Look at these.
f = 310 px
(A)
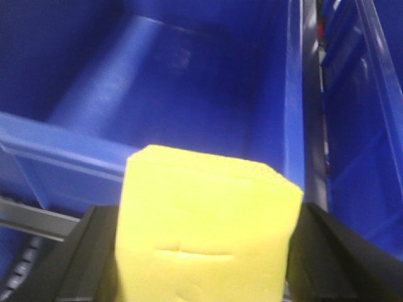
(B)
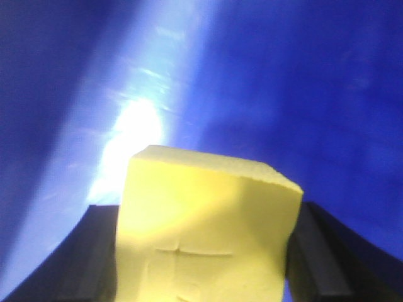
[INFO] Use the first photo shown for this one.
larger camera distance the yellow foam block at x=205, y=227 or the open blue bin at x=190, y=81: The open blue bin
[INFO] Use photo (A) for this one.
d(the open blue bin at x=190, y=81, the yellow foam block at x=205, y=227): 48.7 centimeters
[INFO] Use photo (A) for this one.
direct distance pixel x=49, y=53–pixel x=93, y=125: 12.0 centimeters
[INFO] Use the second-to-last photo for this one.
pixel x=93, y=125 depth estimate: 45.8 centimeters
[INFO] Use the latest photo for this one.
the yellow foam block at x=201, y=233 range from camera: 8.9 centimeters
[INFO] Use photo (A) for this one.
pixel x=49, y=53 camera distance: 45.2 centimeters
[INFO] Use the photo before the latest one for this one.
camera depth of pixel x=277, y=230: 8.4 centimeters
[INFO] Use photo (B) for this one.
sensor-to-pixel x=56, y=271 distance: 7.3 centimeters
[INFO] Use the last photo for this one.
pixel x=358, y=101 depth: 24.2 centimeters
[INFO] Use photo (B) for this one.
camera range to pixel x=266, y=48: 24.9 centimeters
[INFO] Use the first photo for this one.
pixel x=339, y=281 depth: 7.4 centimeters
